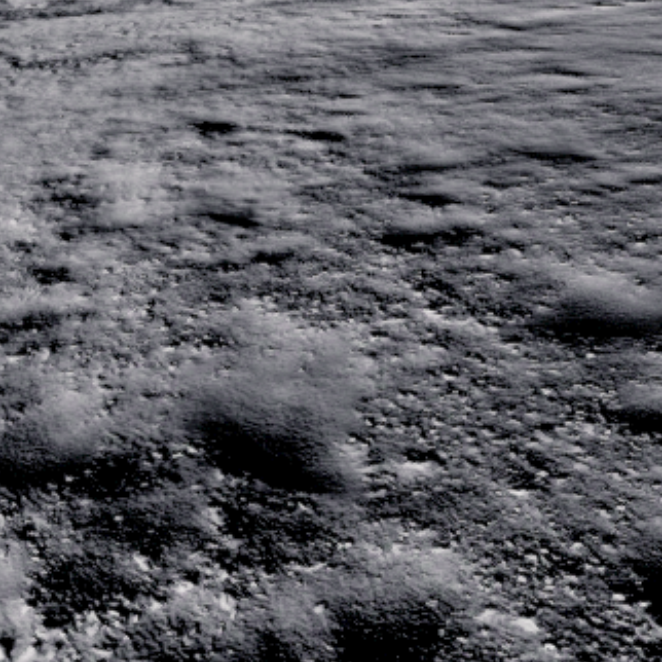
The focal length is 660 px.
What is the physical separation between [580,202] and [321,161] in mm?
3614

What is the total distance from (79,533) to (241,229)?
13.4ft

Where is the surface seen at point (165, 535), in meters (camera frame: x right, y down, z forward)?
(-0.86, 1.03, 3.67)

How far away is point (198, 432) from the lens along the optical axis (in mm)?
4379

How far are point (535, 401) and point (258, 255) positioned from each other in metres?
3.34

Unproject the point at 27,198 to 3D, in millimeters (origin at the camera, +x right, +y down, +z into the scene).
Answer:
(-4174, -1864, 8909)

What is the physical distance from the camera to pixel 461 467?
12.3ft

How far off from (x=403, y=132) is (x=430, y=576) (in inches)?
293

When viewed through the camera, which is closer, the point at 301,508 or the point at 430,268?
the point at 301,508

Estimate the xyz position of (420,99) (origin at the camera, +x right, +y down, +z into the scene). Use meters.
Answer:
(1.53, -3.99, 10.77)

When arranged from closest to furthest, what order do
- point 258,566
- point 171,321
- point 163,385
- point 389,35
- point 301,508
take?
1. point 258,566
2. point 301,508
3. point 163,385
4. point 171,321
5. point 389,35

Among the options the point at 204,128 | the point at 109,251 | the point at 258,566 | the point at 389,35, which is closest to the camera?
the point at 258,566

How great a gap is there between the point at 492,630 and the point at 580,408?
5.15 feet

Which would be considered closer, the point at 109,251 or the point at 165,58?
the point at 109,251

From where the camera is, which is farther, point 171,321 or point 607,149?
point 607,149

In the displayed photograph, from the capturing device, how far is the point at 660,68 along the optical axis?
35.1ft

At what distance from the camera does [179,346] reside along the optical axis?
5328 mm

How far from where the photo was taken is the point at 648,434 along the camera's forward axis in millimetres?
3754

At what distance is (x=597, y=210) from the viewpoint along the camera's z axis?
21.0 ft

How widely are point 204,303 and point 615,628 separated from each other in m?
4.04

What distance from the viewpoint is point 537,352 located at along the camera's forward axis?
4.59 metres

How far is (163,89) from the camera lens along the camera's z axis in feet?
44.5

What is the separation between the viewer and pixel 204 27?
20083mm
